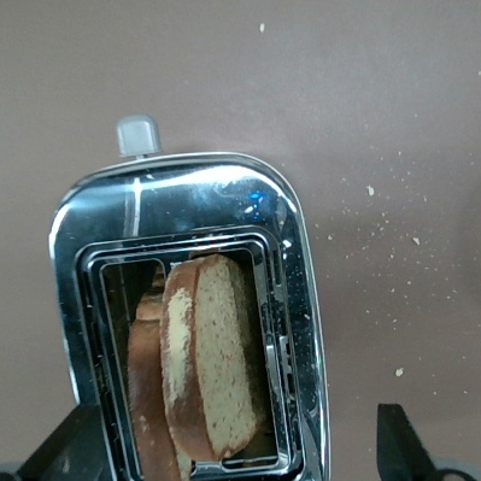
how big is the slice at [213, 370] lengthwise
[metres] Digits only.
0.10
